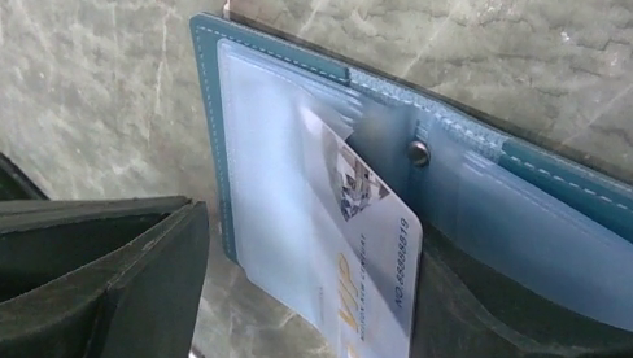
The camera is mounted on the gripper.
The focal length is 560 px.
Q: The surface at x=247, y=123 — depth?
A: 0.18 meters.
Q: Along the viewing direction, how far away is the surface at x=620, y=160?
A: 0.11 meters.
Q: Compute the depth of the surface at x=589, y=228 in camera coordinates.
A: 0.11 meters.
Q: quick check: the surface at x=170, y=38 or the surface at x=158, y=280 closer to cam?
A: The surface at x=158, y=280.
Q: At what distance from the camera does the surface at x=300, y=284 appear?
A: 0.19 meters.
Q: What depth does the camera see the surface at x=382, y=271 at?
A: 0.14 meters.
